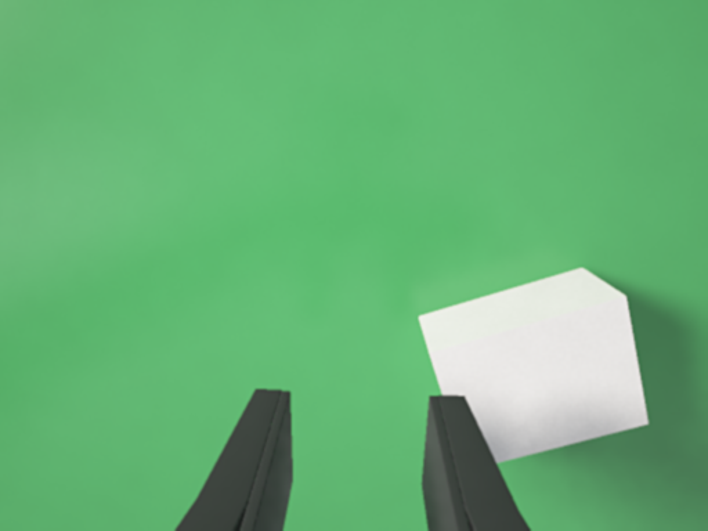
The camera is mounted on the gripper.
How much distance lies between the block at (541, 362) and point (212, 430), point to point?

Just about 0.086 meters.

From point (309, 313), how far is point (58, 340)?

Just about 0.065 meters.

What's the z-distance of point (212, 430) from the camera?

Somewhere near 0.126 meters.

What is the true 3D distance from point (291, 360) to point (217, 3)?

Roughly 0.083 meters in a straight line.

